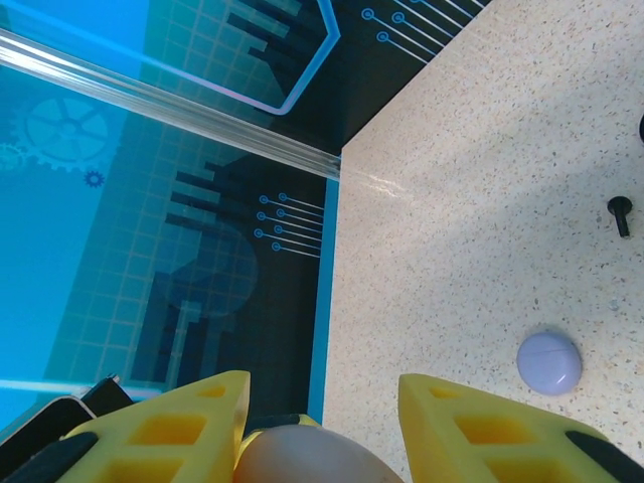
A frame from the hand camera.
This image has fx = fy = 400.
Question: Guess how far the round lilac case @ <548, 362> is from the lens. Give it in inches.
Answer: approx. 12.1 inches

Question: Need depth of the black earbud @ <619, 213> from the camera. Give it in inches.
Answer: approx. 11.7 inches

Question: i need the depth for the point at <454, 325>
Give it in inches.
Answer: approx. 17.0 inches

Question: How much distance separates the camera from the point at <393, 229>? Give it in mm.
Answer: approx. 584 millimeters

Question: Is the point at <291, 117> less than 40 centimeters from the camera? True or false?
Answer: false

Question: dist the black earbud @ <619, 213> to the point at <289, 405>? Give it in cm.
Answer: approx. 58.3 centimeters

